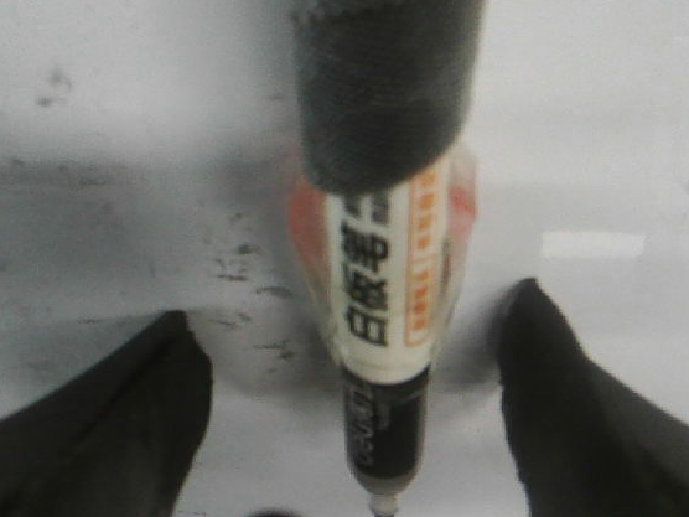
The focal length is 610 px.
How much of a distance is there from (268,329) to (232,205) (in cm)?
3.1

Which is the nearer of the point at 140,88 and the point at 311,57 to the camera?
the point at 311,57

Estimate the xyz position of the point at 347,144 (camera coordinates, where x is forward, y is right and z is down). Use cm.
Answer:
(6.7, 0.0, -1.3)

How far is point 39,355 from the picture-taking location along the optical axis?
0.129 metres

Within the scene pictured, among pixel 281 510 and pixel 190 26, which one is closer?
pixel 190 26

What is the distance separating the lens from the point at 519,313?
0.112 metres

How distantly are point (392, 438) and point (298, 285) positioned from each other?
0.032 meters

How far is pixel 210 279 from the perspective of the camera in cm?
11.5

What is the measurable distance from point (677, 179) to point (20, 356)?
5.09 inches

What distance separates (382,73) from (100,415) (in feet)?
0.188

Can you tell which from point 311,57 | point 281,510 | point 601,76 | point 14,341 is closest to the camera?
point 311,57

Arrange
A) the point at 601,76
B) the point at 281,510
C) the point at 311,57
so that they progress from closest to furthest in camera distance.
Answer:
the point at 311,57 < the point at 601,76 < the point at 281,510

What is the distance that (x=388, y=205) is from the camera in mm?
71

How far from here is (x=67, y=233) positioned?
4.25 inches

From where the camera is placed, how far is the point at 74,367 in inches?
5.20

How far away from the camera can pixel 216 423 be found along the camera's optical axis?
14.3cm

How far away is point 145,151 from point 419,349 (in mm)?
53

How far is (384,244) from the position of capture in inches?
2.94

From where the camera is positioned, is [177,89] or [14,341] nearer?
[177,89]

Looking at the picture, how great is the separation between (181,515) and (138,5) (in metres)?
0.135

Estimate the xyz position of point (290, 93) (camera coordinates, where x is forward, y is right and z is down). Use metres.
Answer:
(0.090, -0.008, -0.025)

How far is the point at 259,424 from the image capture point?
0.144 m

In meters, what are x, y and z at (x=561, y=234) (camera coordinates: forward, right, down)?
(0.106, 0.038, -0.004)
